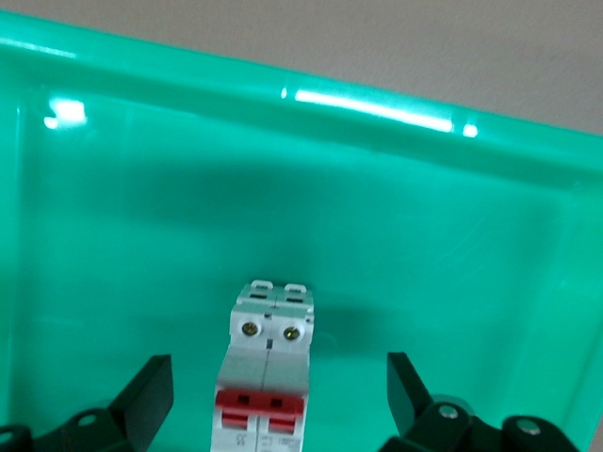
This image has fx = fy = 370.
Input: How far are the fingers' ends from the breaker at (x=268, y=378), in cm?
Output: 2.5
